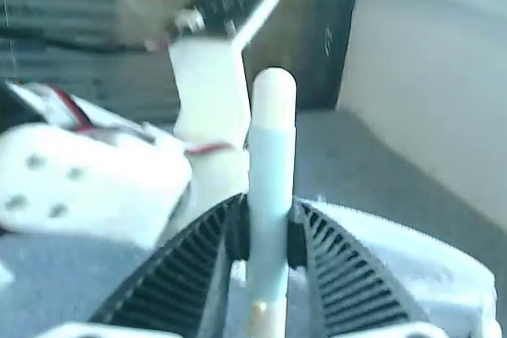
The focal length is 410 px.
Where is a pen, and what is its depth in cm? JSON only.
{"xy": [271, 157], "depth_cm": 11.3}
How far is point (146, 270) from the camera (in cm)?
9.2
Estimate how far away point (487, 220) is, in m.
0.561
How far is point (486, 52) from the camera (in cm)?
53.3
